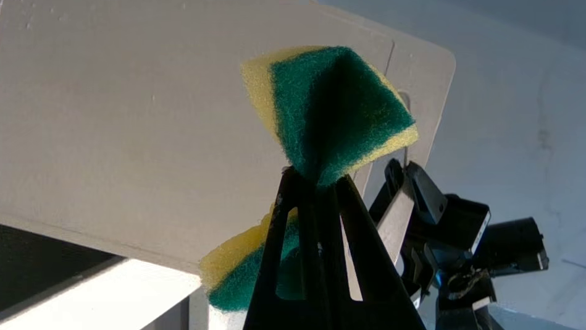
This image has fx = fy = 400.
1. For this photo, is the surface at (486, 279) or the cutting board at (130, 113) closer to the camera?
the cutting board at (130, 113)
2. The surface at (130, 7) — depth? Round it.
33 centimeters
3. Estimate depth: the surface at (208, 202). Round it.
32 centimeters
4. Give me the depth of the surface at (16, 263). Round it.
39 centimeters
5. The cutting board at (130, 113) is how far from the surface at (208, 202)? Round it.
9 centimeters
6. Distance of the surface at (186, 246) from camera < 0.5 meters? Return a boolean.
true
